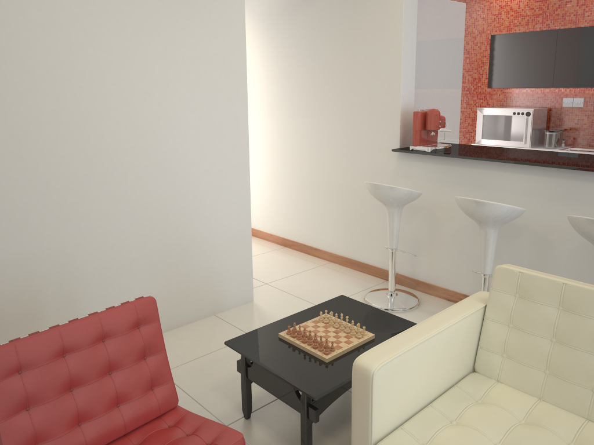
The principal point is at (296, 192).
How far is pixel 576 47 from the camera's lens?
5.74 metres

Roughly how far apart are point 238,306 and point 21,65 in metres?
2.32

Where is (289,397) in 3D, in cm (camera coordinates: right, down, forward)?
(-4, 96, 241)

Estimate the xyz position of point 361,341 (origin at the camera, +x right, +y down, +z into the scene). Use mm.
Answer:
(332, 768, 2638)

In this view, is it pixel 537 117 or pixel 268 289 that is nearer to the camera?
pixel 268 289

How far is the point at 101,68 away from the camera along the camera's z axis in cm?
314

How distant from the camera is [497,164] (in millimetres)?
3728

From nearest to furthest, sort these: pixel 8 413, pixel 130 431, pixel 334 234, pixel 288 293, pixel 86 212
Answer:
1. pixel 8 413
2. pixel 130 431
3. pixel 86 212
4. pixel 288 293
5. pixel 334 234

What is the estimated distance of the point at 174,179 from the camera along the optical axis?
358 cm

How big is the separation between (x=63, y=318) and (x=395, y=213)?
2.44m

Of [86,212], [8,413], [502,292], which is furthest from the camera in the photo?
[86,212]

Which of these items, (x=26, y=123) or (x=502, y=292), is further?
(x=26, y=123)

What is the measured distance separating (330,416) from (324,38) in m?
3.36

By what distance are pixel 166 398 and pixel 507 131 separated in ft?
17.8

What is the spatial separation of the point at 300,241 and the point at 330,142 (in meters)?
1.17

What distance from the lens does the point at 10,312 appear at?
9.78 feet

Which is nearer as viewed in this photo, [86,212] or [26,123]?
[26,123]

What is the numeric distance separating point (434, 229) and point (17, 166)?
3039 millimetres

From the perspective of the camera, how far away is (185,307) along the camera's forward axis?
3.79m

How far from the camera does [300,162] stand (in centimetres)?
530

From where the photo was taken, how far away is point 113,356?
212 cm

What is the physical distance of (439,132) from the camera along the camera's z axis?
5.04 m

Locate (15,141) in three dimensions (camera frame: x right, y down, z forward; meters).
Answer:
(-1.57, -0.29, 2.88)
